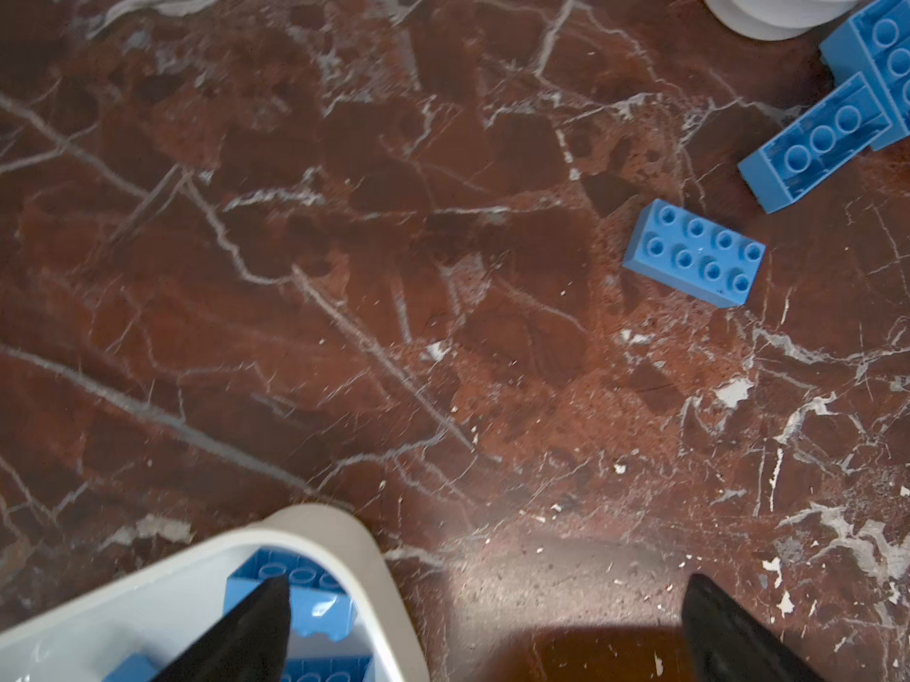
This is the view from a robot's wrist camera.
**If the camera swivels sideways, in which direction, right or left, does the studs-up blue brick at (685, 251) get centred before it is lost?**
right

**Of right or left, which half of the picture contains the blue lego at (788, 167)?**
right

